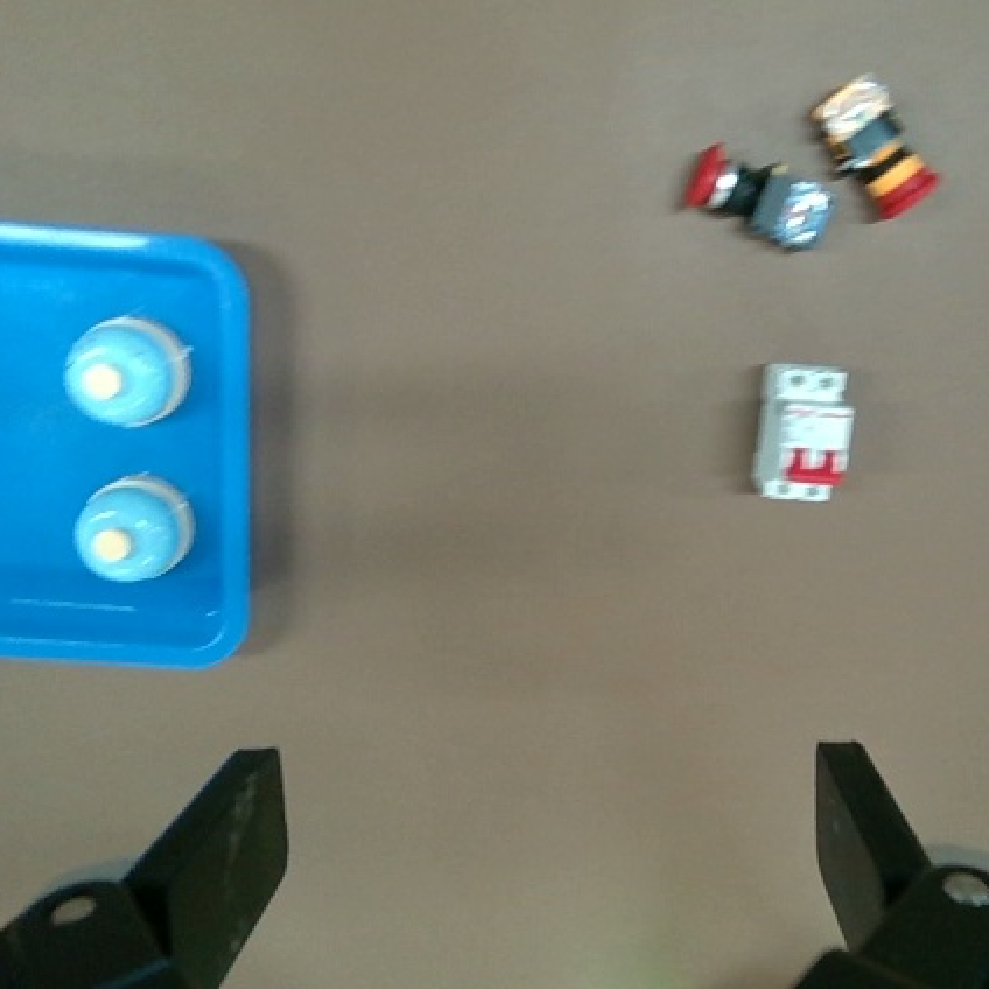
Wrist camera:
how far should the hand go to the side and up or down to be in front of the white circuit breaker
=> 0.121m to the right; 0.029m up
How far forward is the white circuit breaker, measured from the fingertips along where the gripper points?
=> Around 0.341m
